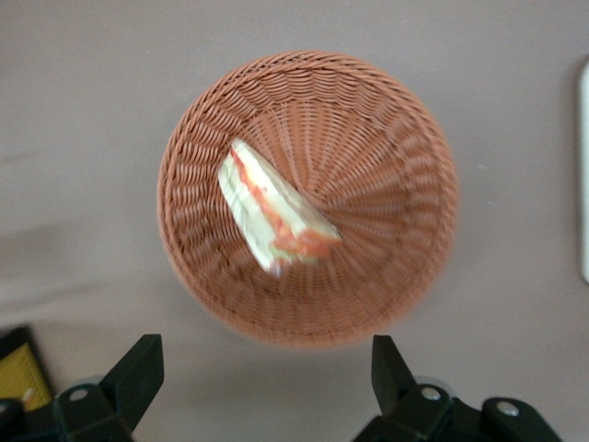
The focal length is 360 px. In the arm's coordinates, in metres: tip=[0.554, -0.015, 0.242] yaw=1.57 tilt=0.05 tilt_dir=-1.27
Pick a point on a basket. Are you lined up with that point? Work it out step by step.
Basket: pixel (405, 137)
Spot straight below the gripper: (289, 259)
Offset right in the picture: about 0.112 m
Offset up in the picture: about 0.102 m
Picture right, in the arm's axes = (cos(yaw), sin(yaw)) = (cos(1.57), sin(1.57)) = (0.001, 1.000)
Picture up, in the arm's axes = (-sin(yaw), cos(yaw)) = (-1.000, 0.001)
Move = offset right * picture right + offset up * picture up = 0.112 * (0.001, 1.000) + 0.102 * (-1.000, 0.001) = (-0.102, 0.112) m
Target = tip + move = (0.554, -0.015) + (-0.102, 0.112) = (0.452, 0.097) m
Distance to move = sqrt((-0.102)^2 + 0.112^2) = 0.151 m
Lined up (within 0.02 m)? 0.151 >= 0.02, so no
